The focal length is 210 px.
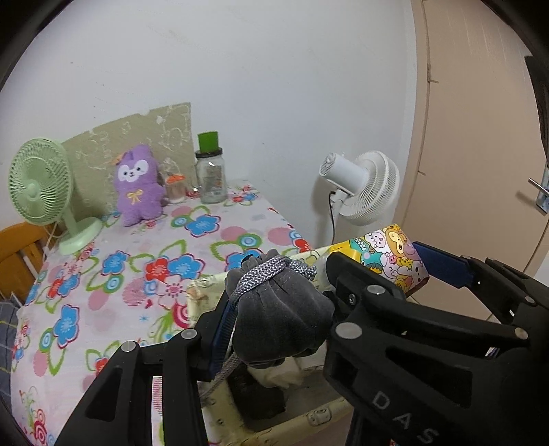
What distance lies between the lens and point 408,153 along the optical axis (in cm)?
93.2

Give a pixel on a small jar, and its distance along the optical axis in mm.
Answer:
(175, 185), 529 mm

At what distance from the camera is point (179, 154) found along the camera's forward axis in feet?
1.83

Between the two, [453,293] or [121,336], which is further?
[453,293]

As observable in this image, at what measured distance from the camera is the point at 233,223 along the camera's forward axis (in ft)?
1.53

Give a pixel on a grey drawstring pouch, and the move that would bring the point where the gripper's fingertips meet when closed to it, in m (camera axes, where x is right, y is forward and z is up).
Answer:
(281, 316), offset (0.002, -0.045, 0.002)

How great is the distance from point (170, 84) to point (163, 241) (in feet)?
1.48

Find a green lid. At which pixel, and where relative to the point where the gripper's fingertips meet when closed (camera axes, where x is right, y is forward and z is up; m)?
(209,142), offset (-0.166, 0.333, 0.275)

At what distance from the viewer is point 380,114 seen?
0.77 metres

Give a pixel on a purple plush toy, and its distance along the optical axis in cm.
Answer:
(137, 185), 44.4 cm

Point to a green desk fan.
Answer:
(41, 189)

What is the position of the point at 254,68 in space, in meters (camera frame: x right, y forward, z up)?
(-0.068, 0.495, 0.533)

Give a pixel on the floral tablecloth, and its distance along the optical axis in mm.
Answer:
[120, 274], 322 mm

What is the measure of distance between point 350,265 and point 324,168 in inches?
25.68

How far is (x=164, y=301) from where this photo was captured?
0.931 ft

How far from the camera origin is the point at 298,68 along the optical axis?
1.775ft

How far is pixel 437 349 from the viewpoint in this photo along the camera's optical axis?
0.04 m

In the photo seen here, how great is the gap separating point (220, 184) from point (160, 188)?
0.17 meters

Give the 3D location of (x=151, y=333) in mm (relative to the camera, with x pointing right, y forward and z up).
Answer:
(-174, 237, -131)

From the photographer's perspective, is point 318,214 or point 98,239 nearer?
point 98,239

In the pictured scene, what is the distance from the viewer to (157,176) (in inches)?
19.55

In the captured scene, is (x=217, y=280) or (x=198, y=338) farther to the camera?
(x=217, y=280)

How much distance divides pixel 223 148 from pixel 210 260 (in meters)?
0.41
